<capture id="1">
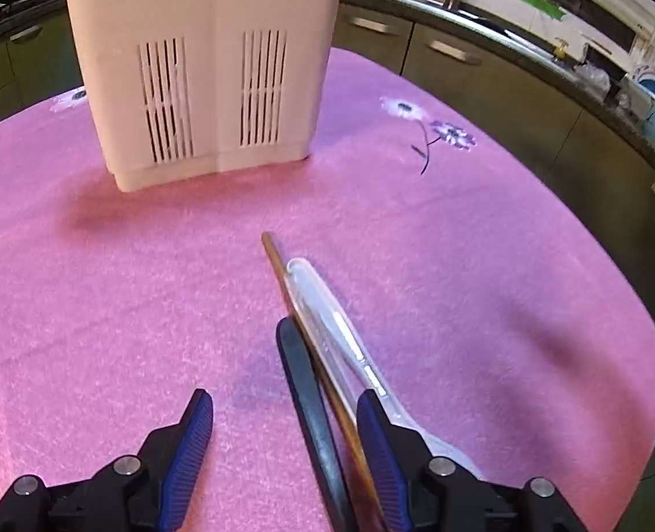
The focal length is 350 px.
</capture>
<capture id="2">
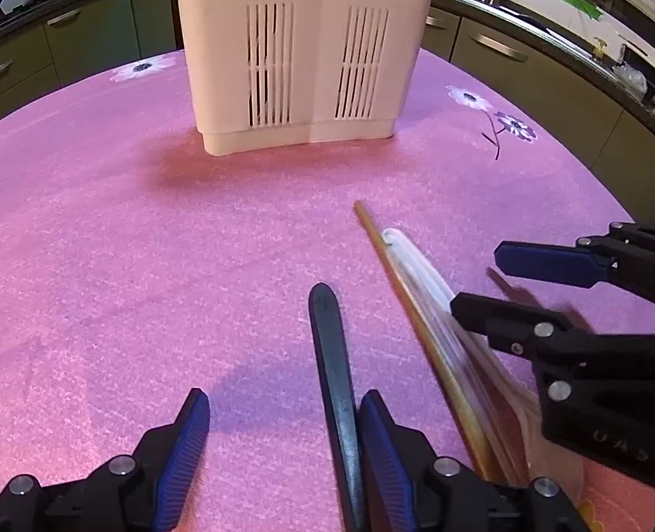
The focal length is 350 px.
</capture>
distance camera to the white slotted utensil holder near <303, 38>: 16.1 cm
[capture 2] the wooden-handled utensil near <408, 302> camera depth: 15.6 cm
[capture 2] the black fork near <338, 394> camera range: 12.3 cm
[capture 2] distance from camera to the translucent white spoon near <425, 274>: 16.5 cm
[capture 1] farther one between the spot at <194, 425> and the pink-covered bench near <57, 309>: the pink-covered bench near <57, 309>
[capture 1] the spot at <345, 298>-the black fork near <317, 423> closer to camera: the black fork near <317, 423>
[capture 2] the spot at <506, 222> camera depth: 20.6 cm
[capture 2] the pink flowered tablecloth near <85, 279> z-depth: 14.2 cm
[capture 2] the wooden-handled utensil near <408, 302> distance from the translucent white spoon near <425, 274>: 1.9 cm
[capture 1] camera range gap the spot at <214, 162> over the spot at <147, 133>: 3.8 cm
